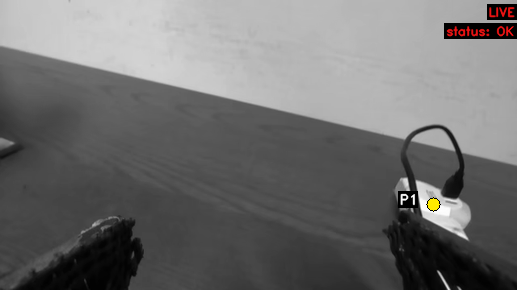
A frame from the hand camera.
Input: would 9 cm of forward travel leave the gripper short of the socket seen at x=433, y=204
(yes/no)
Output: Yes
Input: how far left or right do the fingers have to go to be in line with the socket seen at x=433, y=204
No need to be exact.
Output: 21 cm to the right
